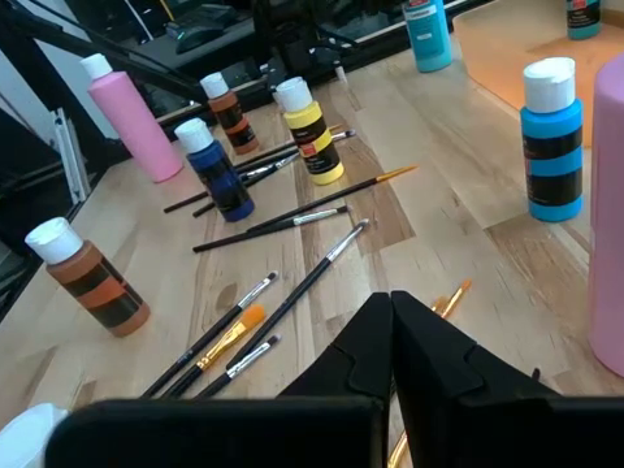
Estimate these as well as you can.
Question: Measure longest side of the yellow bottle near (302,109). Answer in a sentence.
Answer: Physically, the yellow bottle near (302,109) is about 99 mm in length.

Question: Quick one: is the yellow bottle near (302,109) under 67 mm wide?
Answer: yes

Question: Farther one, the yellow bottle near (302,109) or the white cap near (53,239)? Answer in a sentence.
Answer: Of the yellow bottle near (302,109) and the white cap near (53,239), the one sitting further away is the yellow bottle.

